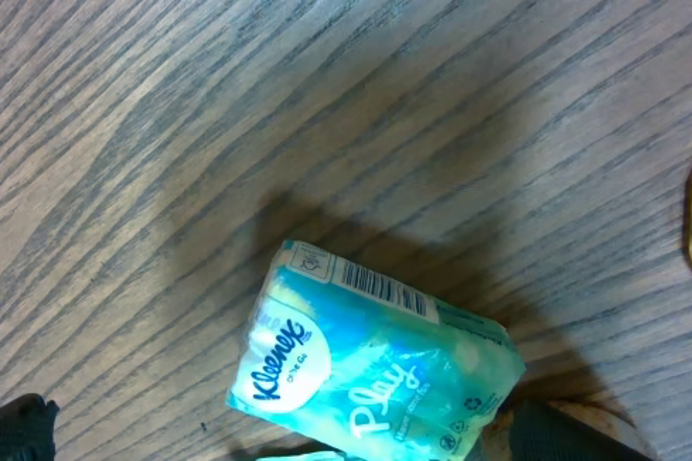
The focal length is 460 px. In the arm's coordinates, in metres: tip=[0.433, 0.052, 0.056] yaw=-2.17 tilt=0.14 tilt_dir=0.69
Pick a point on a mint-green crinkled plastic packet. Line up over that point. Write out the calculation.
Mint-green crinkled plastic packet: at (377, 369)
Going straight down, the gripper lands at: (309, 332)
Offset right in the image ≈ 0.019 m
Offset up in the image ≈ -0.010 m
Image right, in the arm's axes = (cos(yaw), sin(yaw)) = (cos(-2.17), sin(-2.17)) = (-0.564, -0.826)
Image up, in the arm's axes = (-sin(yaw), cos(yaw)) = (0.826, -0.564)
Move = offset right × image right + offset up × image up = 0.019 × (-0.564, -0.826) + (-0.010) × (0.826, -0.564) = (-0.019, -0.010) m
Goal = tip + move = (0.433, 0.052) + (-0.019, -0.010) = (0.414, 0.042) m
Distance to move = √((-0.019)² + (-0.010)²) = 0.021 m
Lined up to begin with (within 0.02 m)? 0.021 ≥ 0.02, so no
